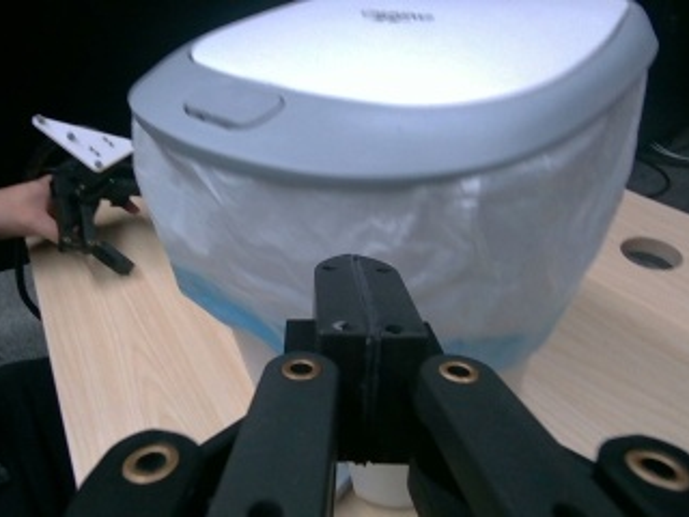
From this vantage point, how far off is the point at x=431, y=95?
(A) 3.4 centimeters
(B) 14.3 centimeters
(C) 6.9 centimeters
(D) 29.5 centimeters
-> B
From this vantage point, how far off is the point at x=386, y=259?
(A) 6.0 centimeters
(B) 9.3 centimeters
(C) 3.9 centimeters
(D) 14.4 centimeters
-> D
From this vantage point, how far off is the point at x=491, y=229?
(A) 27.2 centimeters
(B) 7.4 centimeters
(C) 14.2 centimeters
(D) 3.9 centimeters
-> C
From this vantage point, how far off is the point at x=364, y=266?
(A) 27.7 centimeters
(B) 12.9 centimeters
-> B
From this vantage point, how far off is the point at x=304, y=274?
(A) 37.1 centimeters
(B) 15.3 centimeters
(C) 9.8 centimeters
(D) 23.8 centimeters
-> B
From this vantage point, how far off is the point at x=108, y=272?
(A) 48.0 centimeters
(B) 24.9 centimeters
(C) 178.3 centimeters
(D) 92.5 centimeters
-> A
